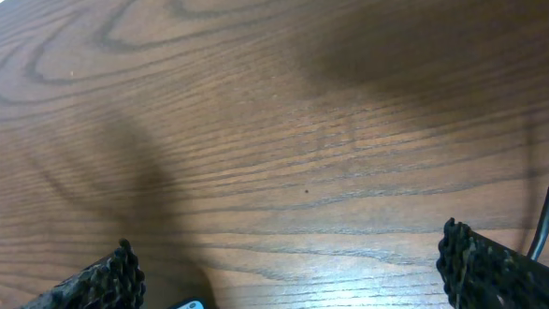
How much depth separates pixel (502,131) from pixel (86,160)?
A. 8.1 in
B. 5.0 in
B.

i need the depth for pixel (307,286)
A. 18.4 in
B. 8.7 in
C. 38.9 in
B.

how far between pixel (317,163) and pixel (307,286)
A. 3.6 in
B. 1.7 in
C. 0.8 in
A.

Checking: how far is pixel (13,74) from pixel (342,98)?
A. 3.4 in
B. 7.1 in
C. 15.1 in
C.

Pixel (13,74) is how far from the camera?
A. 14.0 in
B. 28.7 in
A.

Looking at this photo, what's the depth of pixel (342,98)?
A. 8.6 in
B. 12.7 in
A.

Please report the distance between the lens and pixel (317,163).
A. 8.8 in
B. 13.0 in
A.

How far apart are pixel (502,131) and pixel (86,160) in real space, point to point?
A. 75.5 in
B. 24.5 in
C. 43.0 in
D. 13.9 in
D.

